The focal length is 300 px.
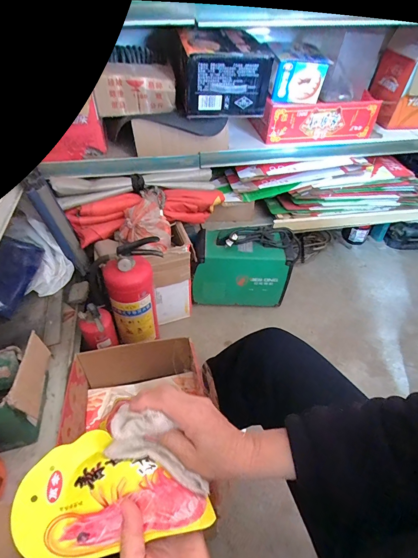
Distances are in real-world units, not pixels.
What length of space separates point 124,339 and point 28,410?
0.355 m

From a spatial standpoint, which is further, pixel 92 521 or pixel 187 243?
pixel 187 243

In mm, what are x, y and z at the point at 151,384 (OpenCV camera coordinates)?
(-160, 292, 839)

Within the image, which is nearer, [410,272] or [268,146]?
[268,146]

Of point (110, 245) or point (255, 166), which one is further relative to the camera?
point (255, 166)

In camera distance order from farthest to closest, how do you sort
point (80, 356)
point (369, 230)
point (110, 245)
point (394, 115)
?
1. point (369, 230)
2. point (394, 115)
3. point (110, 245)
4. point (80, 356)

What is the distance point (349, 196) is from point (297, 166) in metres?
0.289

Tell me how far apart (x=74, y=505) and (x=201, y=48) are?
0.969 metres

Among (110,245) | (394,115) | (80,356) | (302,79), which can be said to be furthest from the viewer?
(394,115)

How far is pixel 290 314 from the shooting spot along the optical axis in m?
1.155

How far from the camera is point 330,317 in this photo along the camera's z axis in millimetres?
1155

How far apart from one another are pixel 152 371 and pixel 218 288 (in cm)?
39.0

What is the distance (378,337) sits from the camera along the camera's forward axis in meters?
1.094

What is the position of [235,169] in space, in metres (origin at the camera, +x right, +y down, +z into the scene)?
(0.102, -0.416, 1.151)

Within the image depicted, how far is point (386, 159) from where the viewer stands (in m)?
1.202

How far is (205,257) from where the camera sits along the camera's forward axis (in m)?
1.024

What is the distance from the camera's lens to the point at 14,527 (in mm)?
254

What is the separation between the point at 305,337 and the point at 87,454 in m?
0.943

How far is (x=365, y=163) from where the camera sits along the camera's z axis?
1163 mm

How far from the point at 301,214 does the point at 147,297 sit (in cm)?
74.4

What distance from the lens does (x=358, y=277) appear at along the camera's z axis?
1345 millimetres

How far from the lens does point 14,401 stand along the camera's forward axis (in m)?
0.560

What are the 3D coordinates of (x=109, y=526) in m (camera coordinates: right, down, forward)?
(-0.088, 0.219, 0.267)
